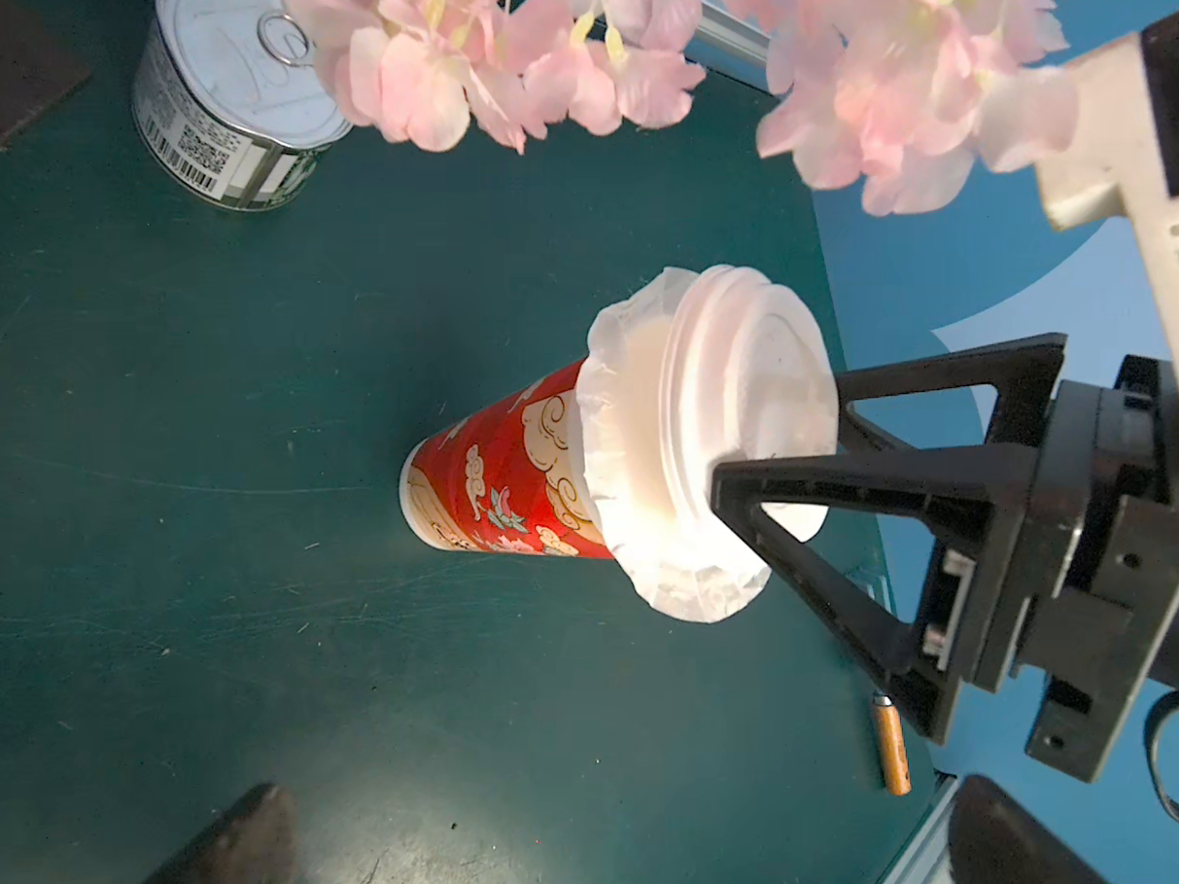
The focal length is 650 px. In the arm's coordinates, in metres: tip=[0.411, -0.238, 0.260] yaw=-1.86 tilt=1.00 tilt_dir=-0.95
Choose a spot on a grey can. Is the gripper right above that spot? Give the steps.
Grey can: at (235, 109)
Where the gripper would land: (209, 667)
Offset right in the image ≈ -0.033 m, ignoring height (the point only appears right of the landing spot because of the viewpoint)
Offset up in the image ≈ 0.194 m
Image right, in the arm's axes = (cos(yaw), sin(yaw)) = (cos(-1.86), sin(-1.86)) = (-0.285, -0.958)
Image up, in the arm's axes = (-sin(yaw), cos(yaw)) = (0.958, -0.285)
Move = offset right × image right + offset up × image up = -0.033 × (-0.285, -0.958) + 0.194 × (0.958, -0.285) = (0.195, -0.024) m
Target = tip + move = (0.411, -0.238) + (0.195, -0.024) = (0.606, -0.262) m
Distance to move = √(0.195² + (-0.024)²) = 0.196 m
Lined up (within 0.02 m)? 0.196 ≥ 0.02, so no
